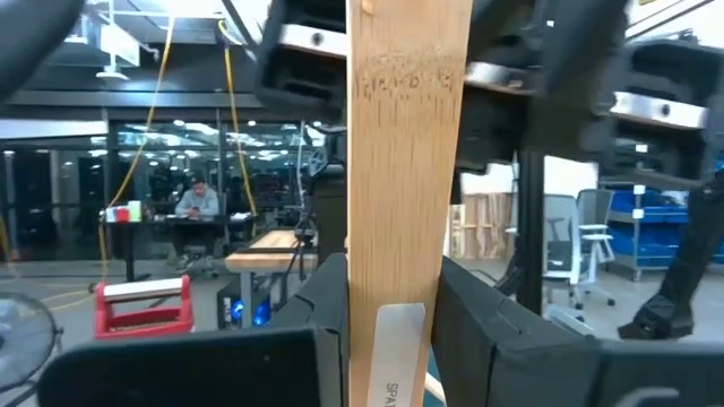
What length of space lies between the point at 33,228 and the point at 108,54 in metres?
2.310

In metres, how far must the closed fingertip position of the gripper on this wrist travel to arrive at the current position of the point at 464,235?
5.216

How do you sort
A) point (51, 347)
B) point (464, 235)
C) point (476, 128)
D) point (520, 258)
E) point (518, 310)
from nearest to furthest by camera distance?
1. point (518, 310)
2. point (476, 128)
3. point (520, 258)
4. point (51, 347)
5. point (464, 235)

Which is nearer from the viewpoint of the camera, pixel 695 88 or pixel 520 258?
pixel 695 88

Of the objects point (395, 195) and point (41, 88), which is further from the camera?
point (41, 88)

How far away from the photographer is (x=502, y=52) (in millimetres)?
133

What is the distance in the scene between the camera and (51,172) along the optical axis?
14.382ft

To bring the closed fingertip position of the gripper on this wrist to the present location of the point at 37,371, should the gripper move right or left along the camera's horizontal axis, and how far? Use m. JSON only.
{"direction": "left", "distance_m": 0.041}

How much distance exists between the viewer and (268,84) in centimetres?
14.7

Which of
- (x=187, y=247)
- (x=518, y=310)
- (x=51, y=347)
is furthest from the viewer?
(x=187, y=247)

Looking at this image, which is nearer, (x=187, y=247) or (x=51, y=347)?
(x=51, y=347)

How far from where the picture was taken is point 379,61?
71 millimetres

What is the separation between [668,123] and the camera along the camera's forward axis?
139 millimetres

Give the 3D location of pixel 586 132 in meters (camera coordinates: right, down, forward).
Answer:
(0.078, -0.026, 0.128)

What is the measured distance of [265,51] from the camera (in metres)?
0.144

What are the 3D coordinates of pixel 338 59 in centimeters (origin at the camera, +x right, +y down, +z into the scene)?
(-1.0, -6.0, 14.8)

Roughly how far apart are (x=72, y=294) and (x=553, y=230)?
460.0cm

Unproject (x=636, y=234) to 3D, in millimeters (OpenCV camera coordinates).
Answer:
(3082, 313, 4109)

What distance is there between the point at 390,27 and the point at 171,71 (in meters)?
5.212

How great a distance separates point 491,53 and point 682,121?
79 mm

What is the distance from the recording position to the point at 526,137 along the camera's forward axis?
5.47 inches

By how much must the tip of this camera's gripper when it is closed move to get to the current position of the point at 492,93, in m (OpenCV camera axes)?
(0.038, -0.062, 0.028)

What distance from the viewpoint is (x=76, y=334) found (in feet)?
9.272

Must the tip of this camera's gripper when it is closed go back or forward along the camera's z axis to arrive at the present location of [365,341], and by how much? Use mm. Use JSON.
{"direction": "back", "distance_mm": 19}

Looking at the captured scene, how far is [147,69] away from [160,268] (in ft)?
7.899

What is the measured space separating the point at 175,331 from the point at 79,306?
3847mm

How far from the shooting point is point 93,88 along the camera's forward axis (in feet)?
14.342
